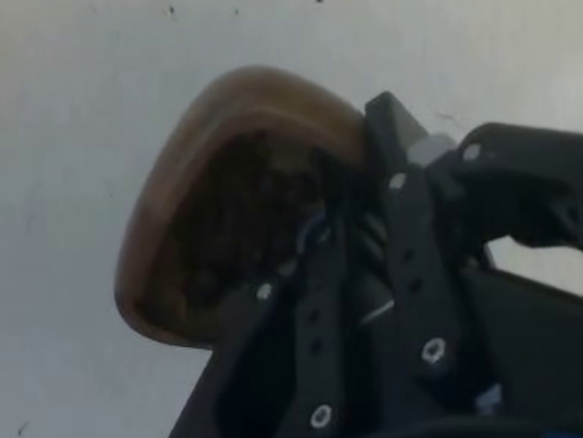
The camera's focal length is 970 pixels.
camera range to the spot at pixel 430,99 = 48.5 cm.
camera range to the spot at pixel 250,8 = 45.3 cm.
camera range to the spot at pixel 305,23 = 45.8 cm.
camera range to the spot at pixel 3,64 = 46.5 cm.
